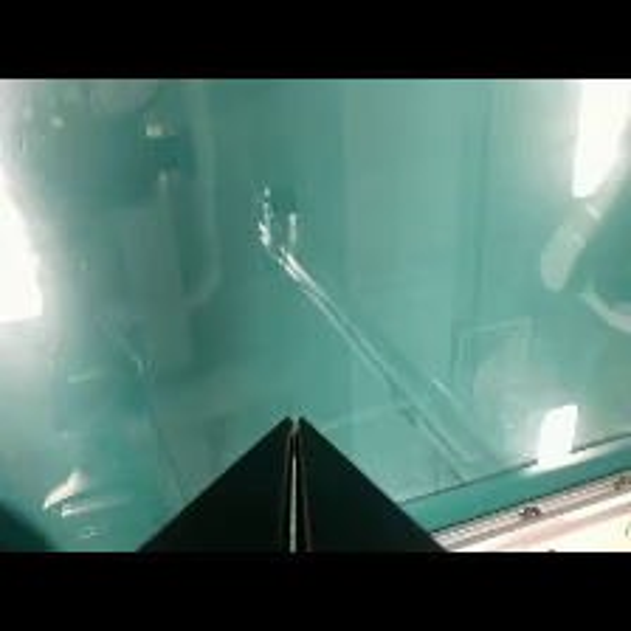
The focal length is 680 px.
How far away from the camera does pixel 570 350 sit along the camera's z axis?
383mm

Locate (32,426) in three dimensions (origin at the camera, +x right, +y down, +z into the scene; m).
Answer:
(-0.118, 0.045, 0.304)

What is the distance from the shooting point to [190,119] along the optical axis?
0.272 m

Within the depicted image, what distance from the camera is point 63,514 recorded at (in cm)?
32.8

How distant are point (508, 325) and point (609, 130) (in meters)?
0.107

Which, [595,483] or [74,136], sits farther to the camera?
[595,483]

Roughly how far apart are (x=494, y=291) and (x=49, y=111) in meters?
0.226

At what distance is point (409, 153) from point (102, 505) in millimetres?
223

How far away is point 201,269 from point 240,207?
0.033 meters

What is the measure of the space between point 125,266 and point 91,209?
1.09 inches

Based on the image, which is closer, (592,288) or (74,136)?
(74,136)

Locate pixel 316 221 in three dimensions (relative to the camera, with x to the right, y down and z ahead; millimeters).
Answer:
(10, -47, 306)

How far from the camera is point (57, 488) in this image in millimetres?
321

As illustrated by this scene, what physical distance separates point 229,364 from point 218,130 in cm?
10.8

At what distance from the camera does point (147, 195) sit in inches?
11.02

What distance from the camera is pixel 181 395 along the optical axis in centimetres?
32.1

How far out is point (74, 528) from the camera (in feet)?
1.094

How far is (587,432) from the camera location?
0.415 meters

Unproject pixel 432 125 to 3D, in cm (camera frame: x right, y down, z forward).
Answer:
(6.2, -9.0, 30.1)

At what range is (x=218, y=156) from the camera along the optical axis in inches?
11.08
